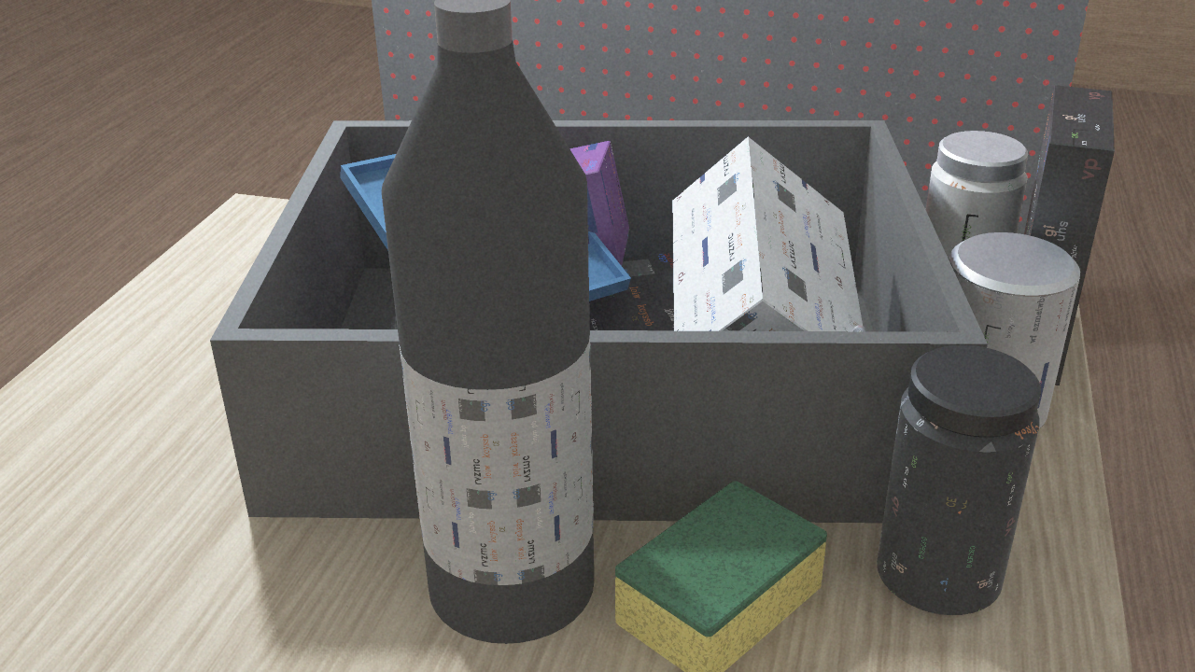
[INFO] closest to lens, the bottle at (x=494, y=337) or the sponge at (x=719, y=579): The bottle
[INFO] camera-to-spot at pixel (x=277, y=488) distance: 0.672 metres
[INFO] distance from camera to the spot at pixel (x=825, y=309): 0.676 metres
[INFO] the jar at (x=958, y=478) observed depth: 0.559 metres
